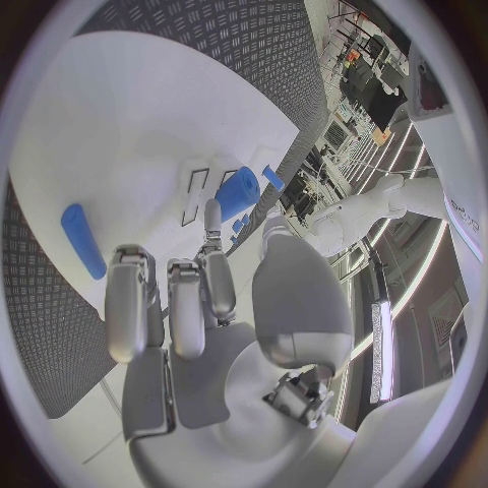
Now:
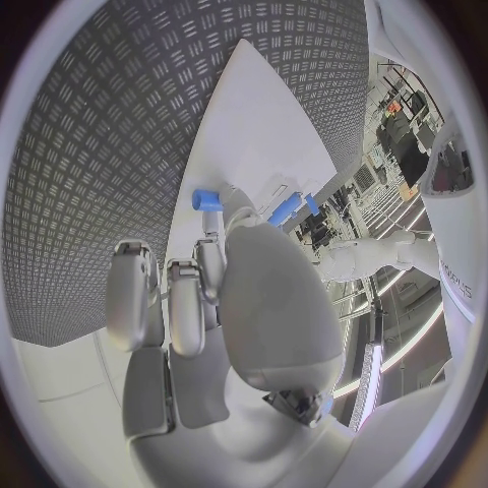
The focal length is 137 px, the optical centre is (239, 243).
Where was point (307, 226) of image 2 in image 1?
[288, 199]
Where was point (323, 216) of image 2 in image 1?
[302, 184]
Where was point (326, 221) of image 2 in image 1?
[306, 188]
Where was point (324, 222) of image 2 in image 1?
[305, 190]
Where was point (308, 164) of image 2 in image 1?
[242, 125]
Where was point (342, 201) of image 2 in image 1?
[316, 163]
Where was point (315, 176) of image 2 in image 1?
[266, 140]
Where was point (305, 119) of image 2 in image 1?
[186, 53]
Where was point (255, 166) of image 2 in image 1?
[132, 167]
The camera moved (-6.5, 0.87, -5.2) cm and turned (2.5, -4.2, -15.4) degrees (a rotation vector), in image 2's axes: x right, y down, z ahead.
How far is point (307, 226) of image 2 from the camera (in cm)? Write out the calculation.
In image 1: (288, 199)
Lens distortion: too large to triangulate
Depth ≈ 168.1 cm
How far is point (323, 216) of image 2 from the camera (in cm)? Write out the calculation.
In image 1: (302, 184)
Lens distortion: too large to triangulate
Depth ≈ 153.2 cm
